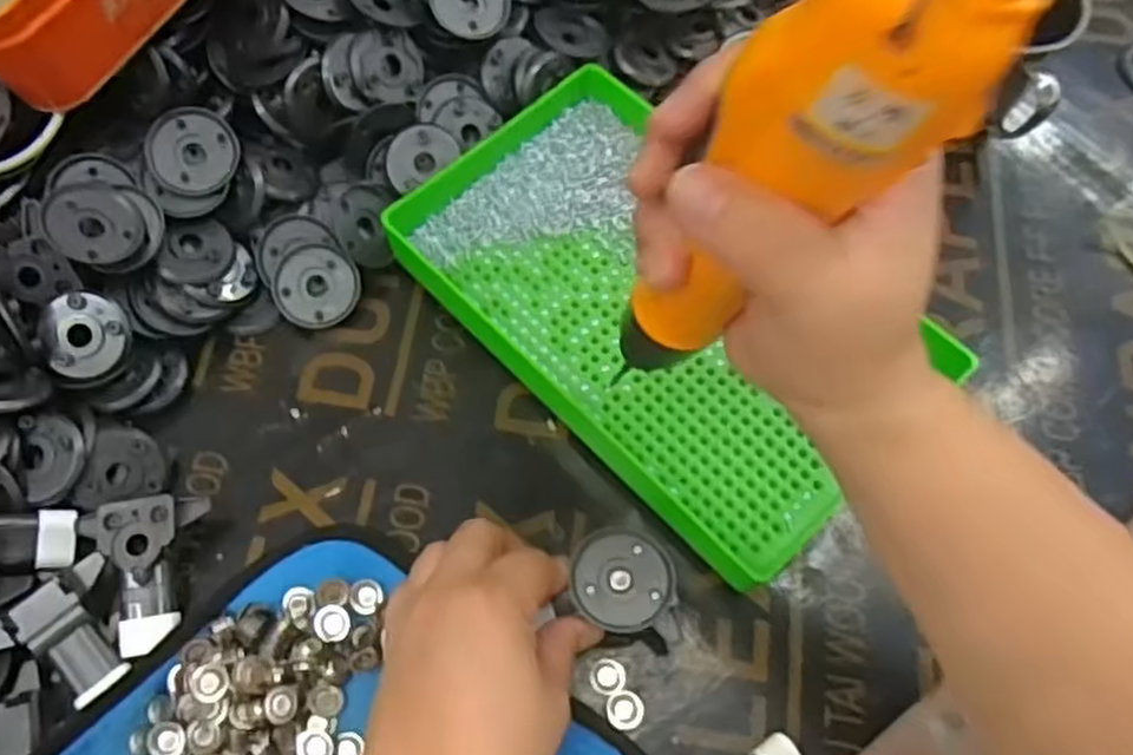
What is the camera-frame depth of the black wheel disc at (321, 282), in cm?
44.3
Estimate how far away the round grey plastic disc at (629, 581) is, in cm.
36.3
